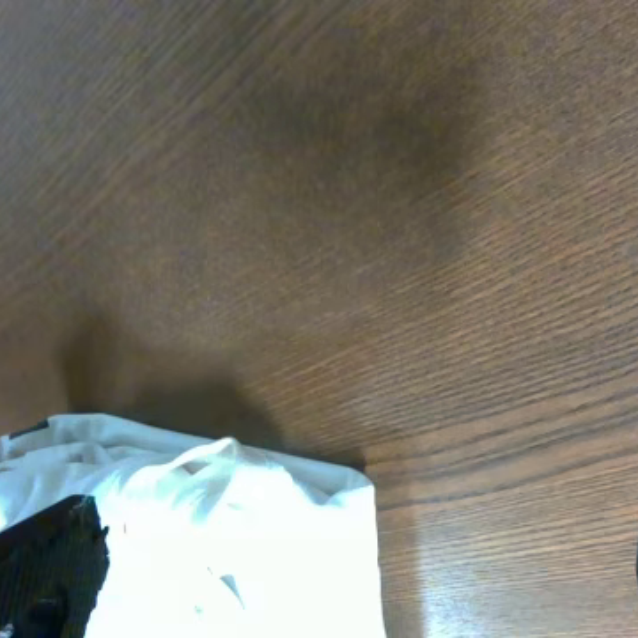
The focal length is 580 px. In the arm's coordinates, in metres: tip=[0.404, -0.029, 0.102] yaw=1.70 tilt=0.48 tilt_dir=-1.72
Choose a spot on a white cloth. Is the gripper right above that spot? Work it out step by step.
White cloth: at (241, 523)
Going straight down, the gripper lands at: (523, 334)
Gap right in the image ≈ -0.103 m
Gap up in the image ≈ -0.093 m
Image right, in the arm's axes = (cos(yaw), sin(yaw)) = (cos(1.70), sin(1.70)) = (-0.129, 0.992)
Image up, in the arm's axes = (-sin(yaw), cos(yaw)) = (-0.992, -0.129)
Move = gap right × image right + gap up × image up = -0.103 × (-0.129, 0.992) + (-0.093) × (-0.992, -0.129) = (0.106, -0.090) m
Target = tip + move = (0.404, -0.029) + (0.106, -0.090) = (0.510, -0.119) m
Distance to move = √(0.106² + (-0.090)²) = 0.139 m
Lined up (within 0.02 m)? 0.139 ≥ 0.02, so no
